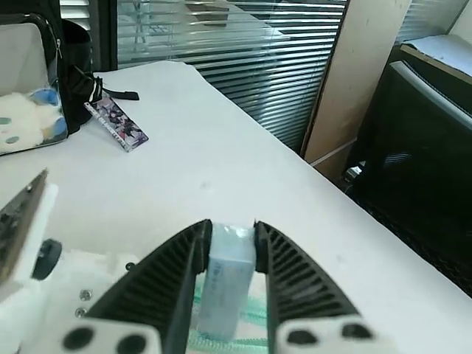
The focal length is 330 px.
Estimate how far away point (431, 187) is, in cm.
59.0
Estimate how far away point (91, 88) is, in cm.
50.6
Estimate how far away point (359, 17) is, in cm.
103.1
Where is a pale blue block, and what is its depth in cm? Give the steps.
Pixel: (225, 276)
Edges: (205, 278), (249, 286)
Size in pixels = √((249 − 205)² + (286 − 278)²) = 45 px
Real size ≈ 1.8 cm
Distance = focal length × real size ÷ size in pixels = 330 × 1.8 ÷ 45 = 13.2 cm
